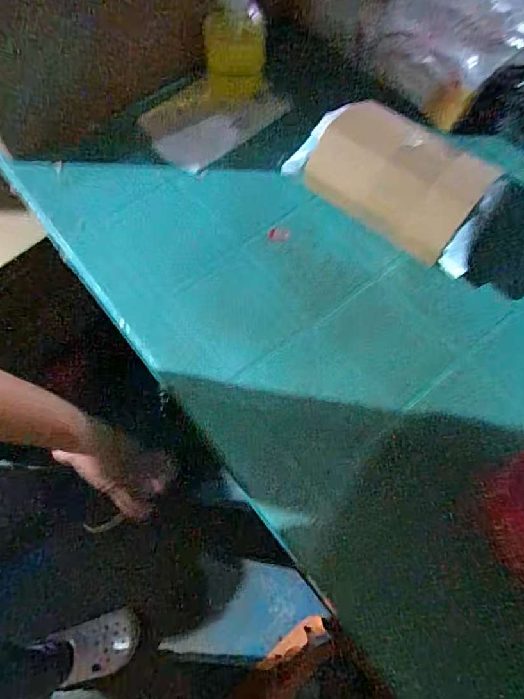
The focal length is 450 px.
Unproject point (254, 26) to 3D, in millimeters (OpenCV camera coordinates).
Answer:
(-8, -356, 494)

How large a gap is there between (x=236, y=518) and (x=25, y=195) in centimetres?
72.8

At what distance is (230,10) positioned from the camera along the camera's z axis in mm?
473

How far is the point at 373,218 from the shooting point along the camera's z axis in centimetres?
44.3

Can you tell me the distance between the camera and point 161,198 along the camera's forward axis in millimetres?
466

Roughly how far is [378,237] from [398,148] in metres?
0.082

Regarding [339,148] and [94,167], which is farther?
[94,167]

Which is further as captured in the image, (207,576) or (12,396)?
(207,576)

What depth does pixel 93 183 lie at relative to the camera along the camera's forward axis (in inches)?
18.44

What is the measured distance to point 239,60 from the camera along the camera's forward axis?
53.6cm

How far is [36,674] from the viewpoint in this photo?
2.664 feet

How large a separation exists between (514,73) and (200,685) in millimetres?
1053

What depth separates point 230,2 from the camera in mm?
464

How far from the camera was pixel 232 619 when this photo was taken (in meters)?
0.896

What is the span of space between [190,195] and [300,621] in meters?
0.801

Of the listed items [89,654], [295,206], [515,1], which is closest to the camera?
[295,206]

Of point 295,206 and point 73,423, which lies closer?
point 73,423

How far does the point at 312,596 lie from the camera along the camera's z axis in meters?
0.885

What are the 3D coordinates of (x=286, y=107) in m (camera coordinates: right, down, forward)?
(0.029, -0.282, 0.523)

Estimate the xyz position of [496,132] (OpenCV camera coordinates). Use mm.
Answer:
(253, -234, 484)

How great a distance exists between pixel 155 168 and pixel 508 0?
0.448m

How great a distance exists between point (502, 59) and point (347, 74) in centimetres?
17.6

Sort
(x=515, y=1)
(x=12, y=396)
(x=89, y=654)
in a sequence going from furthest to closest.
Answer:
(x=89, y=654), (x=515, y=1), (x=12, y=396)
